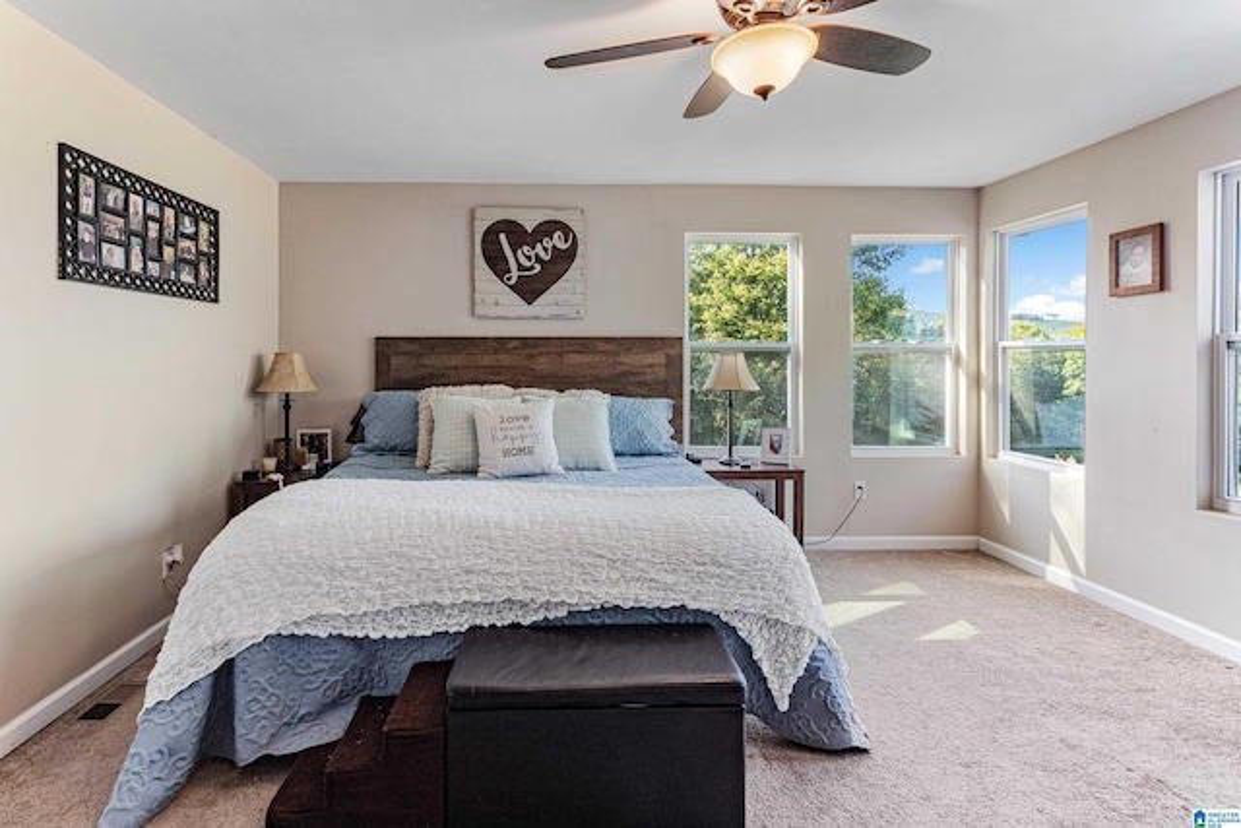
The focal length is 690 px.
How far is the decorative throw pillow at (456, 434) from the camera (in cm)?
315.4
